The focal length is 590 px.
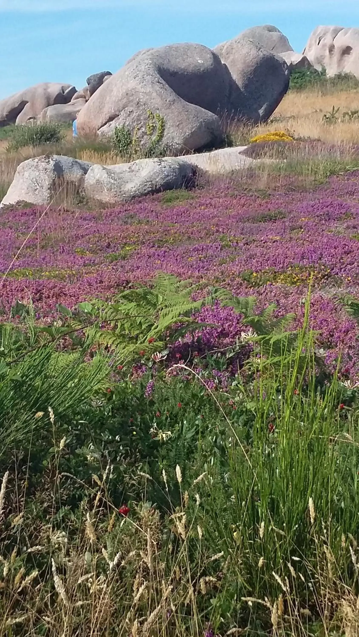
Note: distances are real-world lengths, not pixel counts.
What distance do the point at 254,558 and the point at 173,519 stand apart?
47cm

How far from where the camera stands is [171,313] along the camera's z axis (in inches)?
183

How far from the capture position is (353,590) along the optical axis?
2.27 meters

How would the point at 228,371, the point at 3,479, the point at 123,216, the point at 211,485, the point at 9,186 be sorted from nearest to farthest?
the point at 3,479, the point at 211,485, the point at 228,371, the point at 123,216, the point at 9,186

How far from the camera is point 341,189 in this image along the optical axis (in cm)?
1309

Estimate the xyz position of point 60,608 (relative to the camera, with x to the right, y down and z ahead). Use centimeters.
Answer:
(-48, 116, 238)

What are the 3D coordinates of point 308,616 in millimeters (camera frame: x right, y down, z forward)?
(523, 1212, 2412)

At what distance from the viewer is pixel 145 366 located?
15.5 ft

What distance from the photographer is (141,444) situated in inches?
138

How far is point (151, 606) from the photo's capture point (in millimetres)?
2361

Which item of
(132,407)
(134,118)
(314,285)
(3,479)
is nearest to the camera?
(3,479)

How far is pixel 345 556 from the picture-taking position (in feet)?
7.84

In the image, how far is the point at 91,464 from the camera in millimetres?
3125

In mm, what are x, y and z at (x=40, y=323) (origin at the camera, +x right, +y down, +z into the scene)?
(-1393, 48, 5953)

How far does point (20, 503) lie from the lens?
2.85 metres

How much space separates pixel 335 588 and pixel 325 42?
63214 millimetres

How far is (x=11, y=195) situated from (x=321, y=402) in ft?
42.9

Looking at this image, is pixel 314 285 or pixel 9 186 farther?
pixel 9 186

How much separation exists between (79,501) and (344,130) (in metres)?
20.8

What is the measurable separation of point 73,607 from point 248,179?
13.3 metres

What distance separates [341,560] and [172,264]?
633 cm

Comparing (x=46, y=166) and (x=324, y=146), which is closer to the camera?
(x=46, y=166)

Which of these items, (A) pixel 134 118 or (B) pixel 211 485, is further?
(A) pixel 134 118
